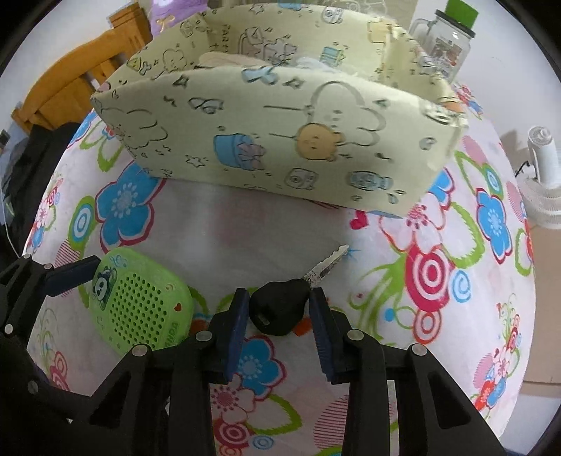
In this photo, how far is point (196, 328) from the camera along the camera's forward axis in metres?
0.12

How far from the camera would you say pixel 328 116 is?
7.0cm

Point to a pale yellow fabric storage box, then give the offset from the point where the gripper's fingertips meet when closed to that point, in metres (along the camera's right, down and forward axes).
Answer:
(274,140), offset (-0.003, -0.082, -0.039)

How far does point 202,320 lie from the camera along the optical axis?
0.13 meters

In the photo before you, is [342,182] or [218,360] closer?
[218,360]

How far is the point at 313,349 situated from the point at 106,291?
0.481 feet

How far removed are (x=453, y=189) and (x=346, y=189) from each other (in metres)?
0.14

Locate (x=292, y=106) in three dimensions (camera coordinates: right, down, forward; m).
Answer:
(0.005, -0.050, 0.069)

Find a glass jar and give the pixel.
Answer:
(445, 46)

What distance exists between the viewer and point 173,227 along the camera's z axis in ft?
0.48

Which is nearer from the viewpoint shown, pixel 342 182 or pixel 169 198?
pixel 342 182

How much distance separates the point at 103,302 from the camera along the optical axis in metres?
0.11

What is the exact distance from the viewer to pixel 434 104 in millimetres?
52

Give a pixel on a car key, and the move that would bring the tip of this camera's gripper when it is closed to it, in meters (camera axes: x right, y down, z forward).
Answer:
(281, 307), offset (0.000, 0.001, -0.011)

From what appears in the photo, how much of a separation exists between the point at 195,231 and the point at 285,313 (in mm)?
83

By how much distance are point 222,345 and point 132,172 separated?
7.00 inches

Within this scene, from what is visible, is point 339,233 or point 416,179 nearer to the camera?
point 416,179

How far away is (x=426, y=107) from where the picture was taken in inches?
2.09

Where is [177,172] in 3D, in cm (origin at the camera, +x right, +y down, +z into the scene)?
(-7.2, -4.9, 13.8)

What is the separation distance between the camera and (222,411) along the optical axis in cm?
10.8
